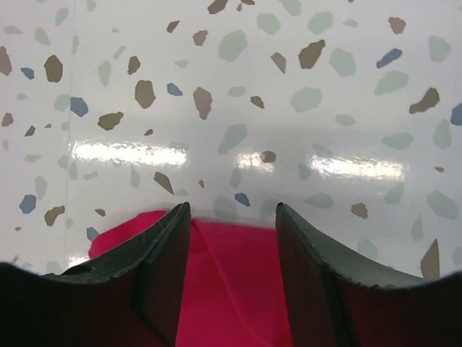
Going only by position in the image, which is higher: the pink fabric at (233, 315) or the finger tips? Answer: The finger tips are higher in the image.
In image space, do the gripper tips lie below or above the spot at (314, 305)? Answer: In the image, the gripper tips are above the spot at (314, 305).
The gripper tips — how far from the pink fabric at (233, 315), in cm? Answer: Right now, the pink fabric at (233, 315) is 9.0cm from the gripper tips.
